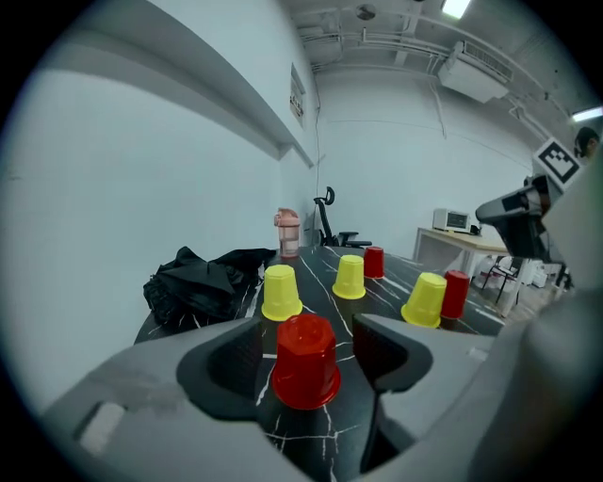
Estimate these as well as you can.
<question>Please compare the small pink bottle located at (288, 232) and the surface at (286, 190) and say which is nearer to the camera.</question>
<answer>The small pink bottle located at (288, 232)</answer>
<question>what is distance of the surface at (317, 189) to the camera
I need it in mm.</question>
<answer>1736 mm</answer>
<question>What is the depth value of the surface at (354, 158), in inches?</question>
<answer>60.5 in</answer>
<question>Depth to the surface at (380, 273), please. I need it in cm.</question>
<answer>35.5 cm</answer>
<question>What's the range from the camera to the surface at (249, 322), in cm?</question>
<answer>7.7 cm</answer>
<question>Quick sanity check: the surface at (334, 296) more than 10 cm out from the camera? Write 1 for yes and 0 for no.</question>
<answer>1</answer>
